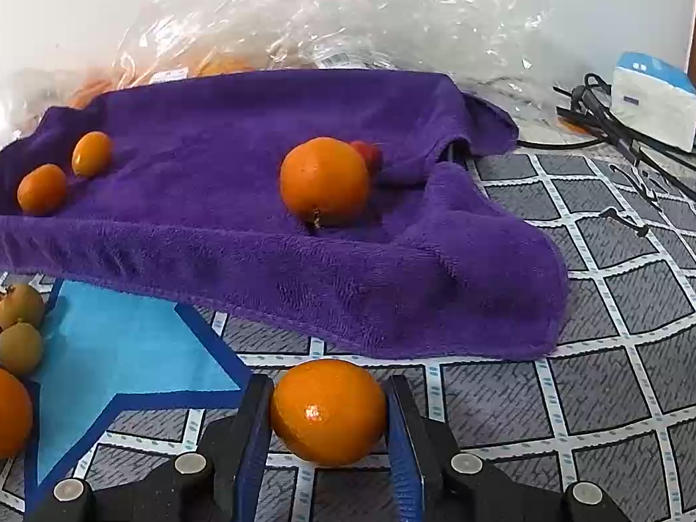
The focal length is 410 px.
nearer of the purple towel and the large orange at (325, 185) ... the purple towel
the large orange at (325, 185) grasp width ... 4.1 cm
